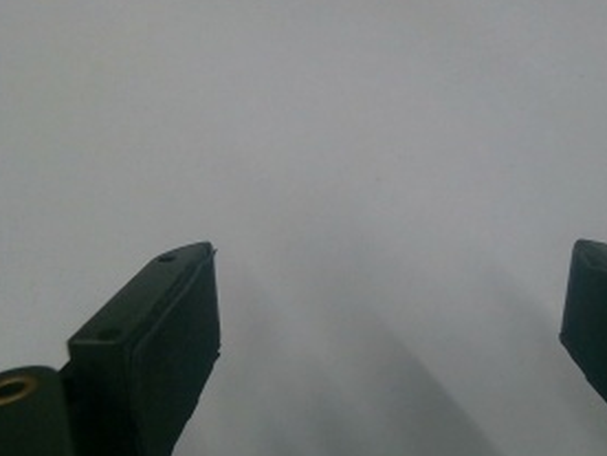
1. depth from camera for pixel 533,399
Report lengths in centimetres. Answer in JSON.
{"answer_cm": 12.4}
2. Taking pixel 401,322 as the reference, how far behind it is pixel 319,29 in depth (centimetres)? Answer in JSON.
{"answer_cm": 7.9}
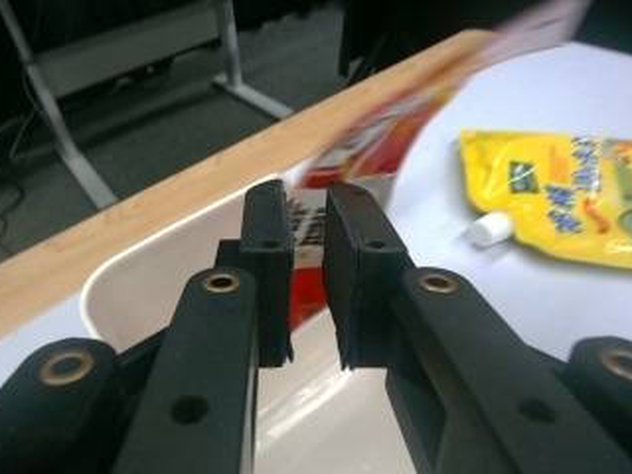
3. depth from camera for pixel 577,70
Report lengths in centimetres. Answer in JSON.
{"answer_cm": 52.2}
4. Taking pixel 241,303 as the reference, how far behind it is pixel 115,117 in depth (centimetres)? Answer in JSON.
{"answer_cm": 169.6}
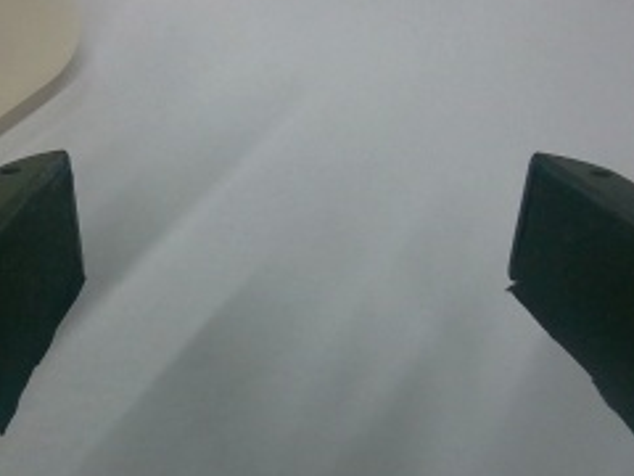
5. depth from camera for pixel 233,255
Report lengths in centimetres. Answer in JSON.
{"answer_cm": 13.6}
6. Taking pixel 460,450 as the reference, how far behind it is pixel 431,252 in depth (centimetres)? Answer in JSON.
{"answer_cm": 2.2}
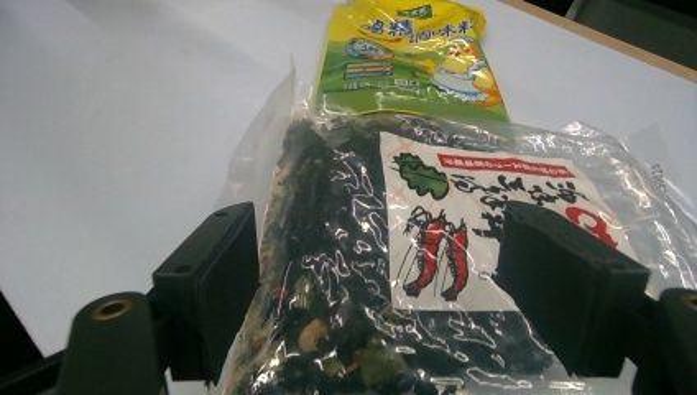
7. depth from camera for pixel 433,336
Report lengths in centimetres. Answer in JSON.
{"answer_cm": 13.7}
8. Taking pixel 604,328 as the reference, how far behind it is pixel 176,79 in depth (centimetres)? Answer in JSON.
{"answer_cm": 19.2}
